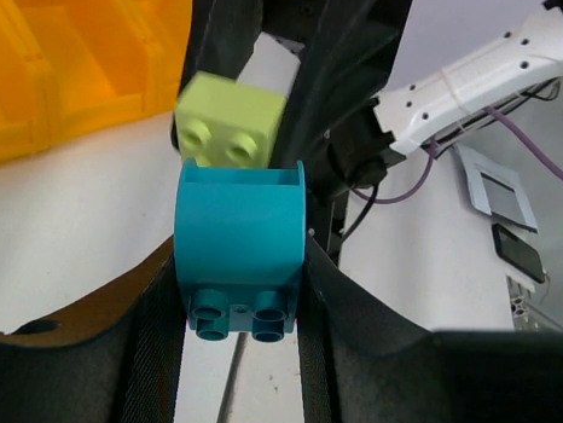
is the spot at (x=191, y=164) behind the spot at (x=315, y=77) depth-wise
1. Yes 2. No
2
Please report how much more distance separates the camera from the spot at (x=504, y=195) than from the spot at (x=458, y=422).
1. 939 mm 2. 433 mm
1
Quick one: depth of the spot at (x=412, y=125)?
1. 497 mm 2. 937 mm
1
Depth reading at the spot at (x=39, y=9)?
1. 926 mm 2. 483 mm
2
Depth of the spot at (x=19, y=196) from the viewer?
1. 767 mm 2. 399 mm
2
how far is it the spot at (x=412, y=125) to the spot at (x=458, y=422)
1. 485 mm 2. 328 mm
1
